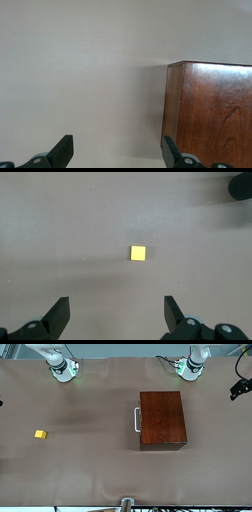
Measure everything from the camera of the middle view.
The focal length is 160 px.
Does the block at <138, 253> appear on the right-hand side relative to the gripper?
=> Yes.
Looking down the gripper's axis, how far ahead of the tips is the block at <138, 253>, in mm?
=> Around 406 mm.
